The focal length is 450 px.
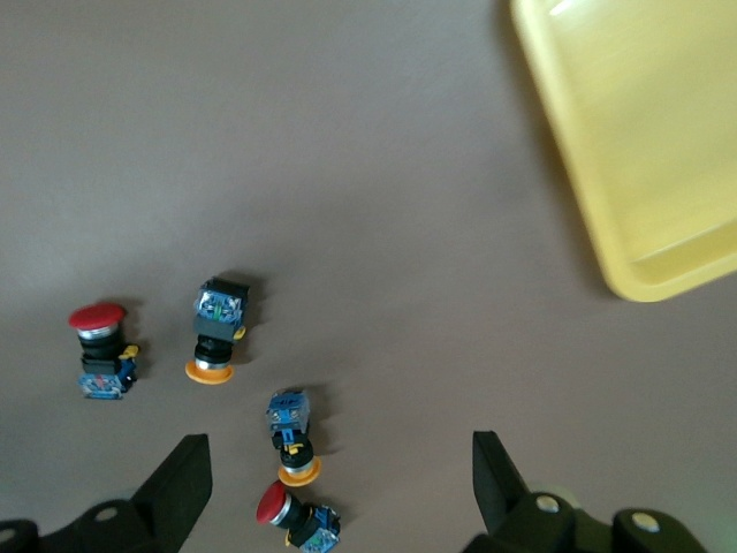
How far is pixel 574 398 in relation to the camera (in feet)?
1.295

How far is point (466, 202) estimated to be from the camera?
1.119 feet

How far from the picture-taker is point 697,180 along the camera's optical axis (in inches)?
13.14

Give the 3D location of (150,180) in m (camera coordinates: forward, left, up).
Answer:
(0.339, 0.169, 0.075)

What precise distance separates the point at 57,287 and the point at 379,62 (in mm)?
316

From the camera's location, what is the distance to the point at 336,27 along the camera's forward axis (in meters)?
0.304

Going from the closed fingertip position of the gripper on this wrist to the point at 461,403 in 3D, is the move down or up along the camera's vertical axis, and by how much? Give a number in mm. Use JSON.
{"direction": "down", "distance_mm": 53}

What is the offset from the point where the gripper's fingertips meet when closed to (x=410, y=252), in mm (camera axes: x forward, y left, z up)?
(191, -42, 80)

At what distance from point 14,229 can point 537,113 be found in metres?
0.414

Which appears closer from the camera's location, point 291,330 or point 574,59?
point 574,59

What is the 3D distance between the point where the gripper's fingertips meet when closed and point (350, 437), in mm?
263

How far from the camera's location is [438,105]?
1.046 feet

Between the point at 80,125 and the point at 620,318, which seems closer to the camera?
the point at 80,125

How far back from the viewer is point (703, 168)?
1.086 feet

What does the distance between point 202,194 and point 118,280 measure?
0.106 meters

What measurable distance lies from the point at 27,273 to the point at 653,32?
1.669 feet

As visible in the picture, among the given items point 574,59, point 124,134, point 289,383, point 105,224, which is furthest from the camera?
point 289,383

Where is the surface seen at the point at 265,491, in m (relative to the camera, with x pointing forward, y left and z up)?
(0.433, 0.103, -0.208)

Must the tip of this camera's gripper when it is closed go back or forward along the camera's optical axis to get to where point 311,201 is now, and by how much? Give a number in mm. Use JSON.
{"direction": "forward", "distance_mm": 179}

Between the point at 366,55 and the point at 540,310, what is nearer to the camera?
the point at 366,55

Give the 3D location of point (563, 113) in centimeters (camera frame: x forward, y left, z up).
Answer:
(29.8, -13.0, 11.1)

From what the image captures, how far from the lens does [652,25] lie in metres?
0.301

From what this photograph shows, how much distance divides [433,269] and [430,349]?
0.072 m

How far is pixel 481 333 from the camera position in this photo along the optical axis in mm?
376

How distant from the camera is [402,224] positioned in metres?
0.348

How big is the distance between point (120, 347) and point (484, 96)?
348 mm

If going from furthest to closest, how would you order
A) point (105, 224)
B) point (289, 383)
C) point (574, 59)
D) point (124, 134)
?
point (289, 383), point (105, 224), point (124, 134), point (574, 59)
